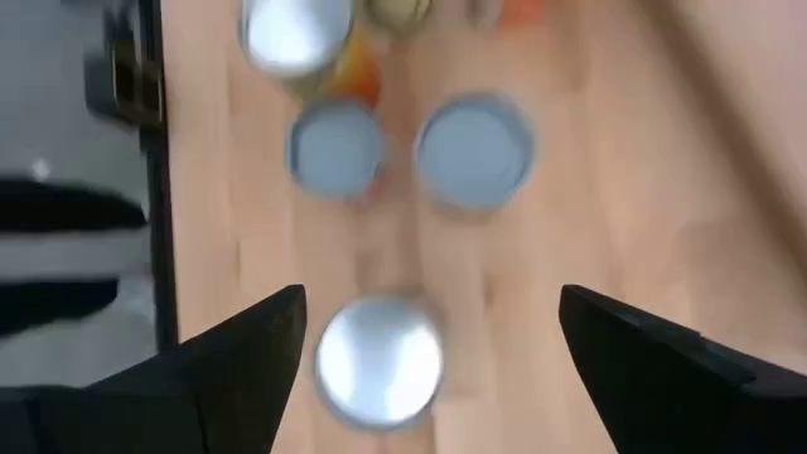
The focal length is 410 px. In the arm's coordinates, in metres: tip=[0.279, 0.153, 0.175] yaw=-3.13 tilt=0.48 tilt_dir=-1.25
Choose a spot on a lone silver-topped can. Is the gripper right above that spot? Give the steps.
Lone silver-topped can: at (377, 360)
Going straight down, the gripper lands at: (455, 278)
Gap right in the image: about -0.035 m
Gap up in the image: about -0.038 m
Image right, in the arm's axes = (cos(yaw), sin(yaw)) = (cos(-3.13), sin(-3.13)) = (-1.000, -0.012)
Image up, in the arm's axes = (-sin(yaw), cos(yaw)) = (0.012, -1.000)
Move = gap right * image right + gap up * image up = -0.035 * (-1.000, -0.012) + (-0.038) * (0.012, -1.000) = (0.035, 0.038) m
Goal = tip + move = (0.279, 0.153) + (0.035, 0.038) = (0.314, 0.191) m
Length of the move = sqrt(0.035^2 + 0.038^2) = 0.052 m
Lined up (within 0.02 m)? 0.052 >= 0.02, so no
